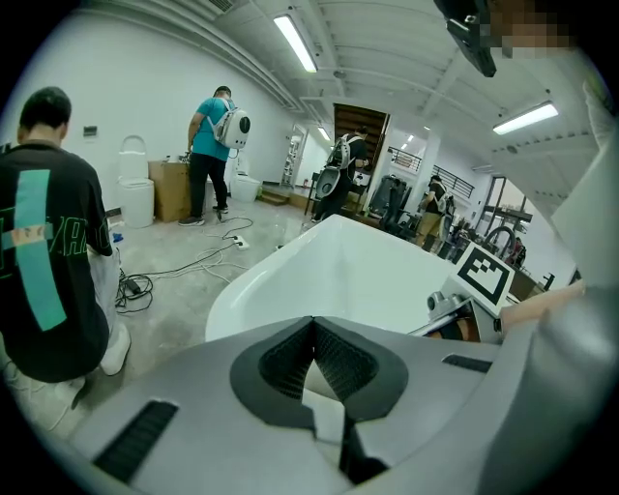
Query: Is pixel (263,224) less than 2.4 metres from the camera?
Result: Yes
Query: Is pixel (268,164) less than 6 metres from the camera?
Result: Yes
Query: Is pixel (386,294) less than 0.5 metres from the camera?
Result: No
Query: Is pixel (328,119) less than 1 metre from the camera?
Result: No
